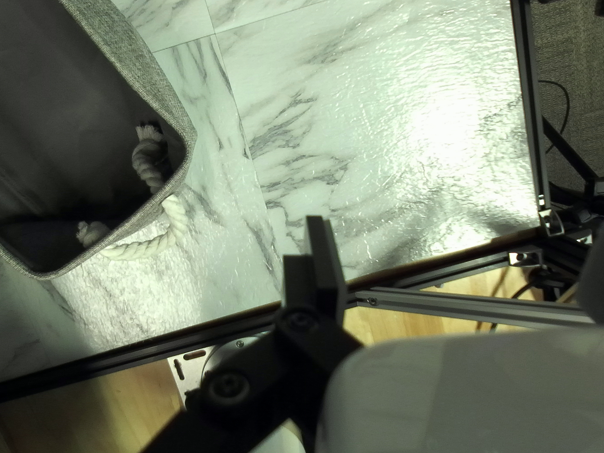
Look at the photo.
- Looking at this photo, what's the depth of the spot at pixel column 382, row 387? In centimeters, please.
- 7.0 cm
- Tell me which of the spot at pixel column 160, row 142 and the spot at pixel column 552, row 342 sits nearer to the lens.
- the spot at pixel column 552, row 342
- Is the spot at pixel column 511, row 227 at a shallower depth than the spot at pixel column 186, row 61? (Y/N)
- N
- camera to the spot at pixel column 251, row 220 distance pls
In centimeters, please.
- 52.3 cm
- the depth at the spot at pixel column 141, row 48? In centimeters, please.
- 43.0 cm
